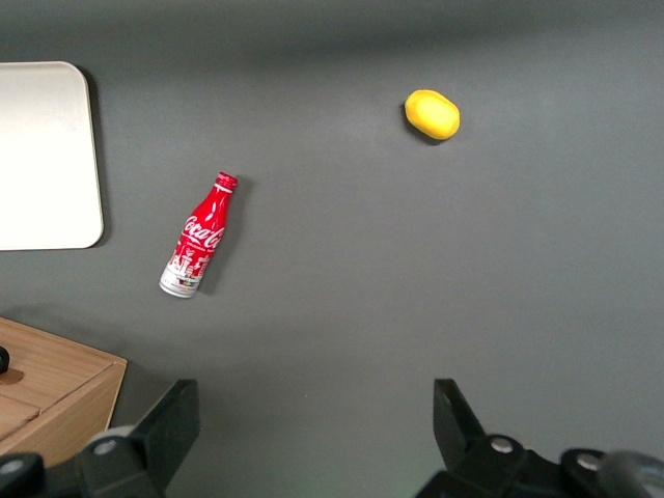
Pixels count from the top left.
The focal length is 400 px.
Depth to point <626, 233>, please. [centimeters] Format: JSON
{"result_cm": 60.6}
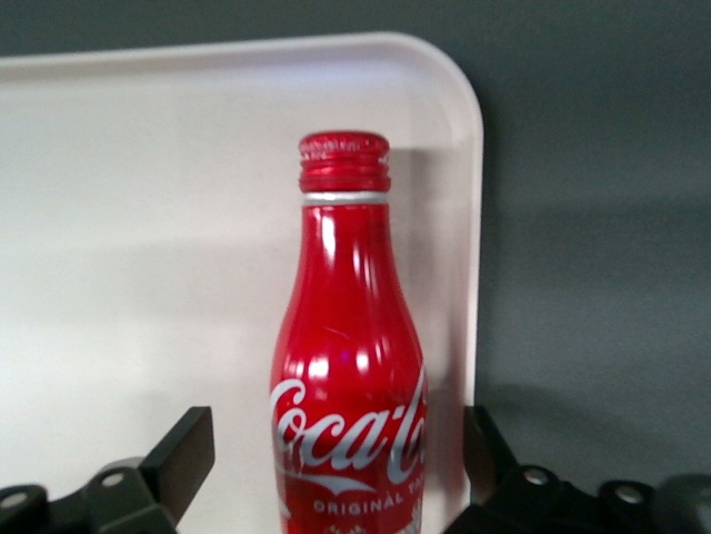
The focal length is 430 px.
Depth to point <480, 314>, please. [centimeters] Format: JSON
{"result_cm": 17.2}
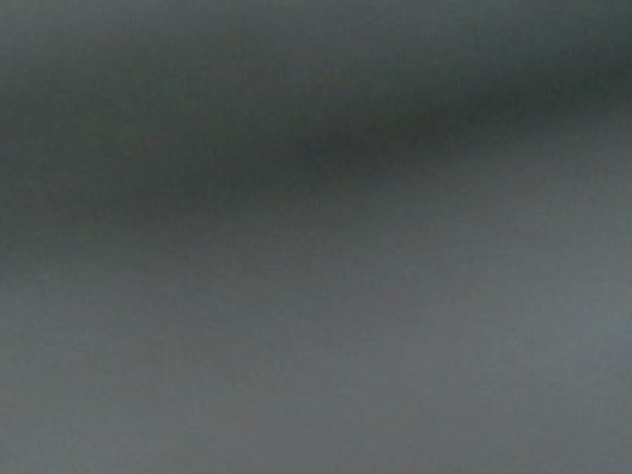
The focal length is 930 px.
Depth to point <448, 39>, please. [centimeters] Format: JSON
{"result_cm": 46.3}
